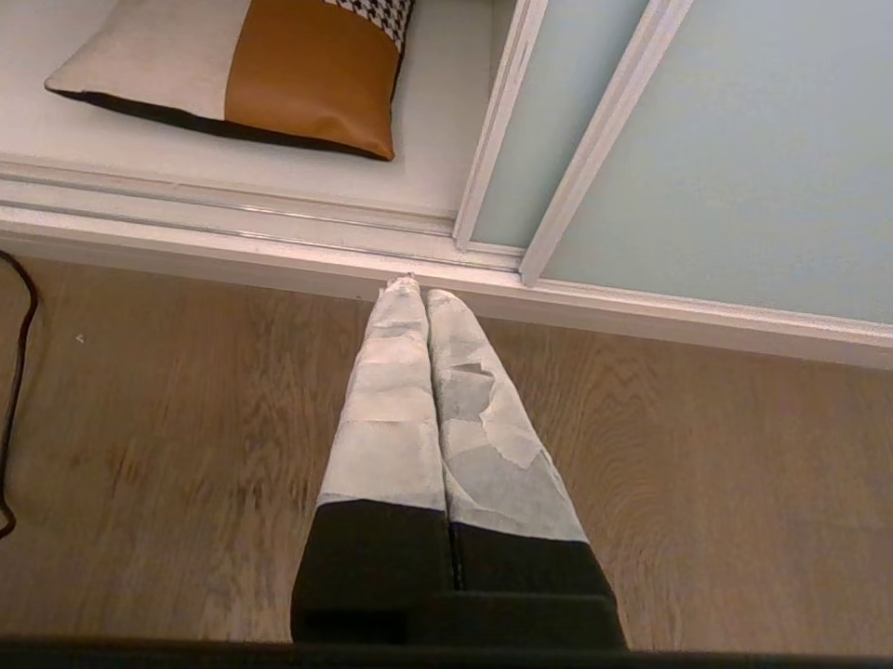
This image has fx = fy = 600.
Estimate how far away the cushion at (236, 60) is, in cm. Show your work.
Actual size: about 38.8 cm
Opposite edges: (86, 43), (395, 79)
Apparent size = sqrt((395 - 86)^2 + (79 - 43)^2) = 311 px
Distance from the camera = focal length * actual size / apparent size = 600 * 38.8 / 311 = 74.9 cm
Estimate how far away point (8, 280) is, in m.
0.804
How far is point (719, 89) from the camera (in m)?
0.475
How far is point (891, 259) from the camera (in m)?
0.645
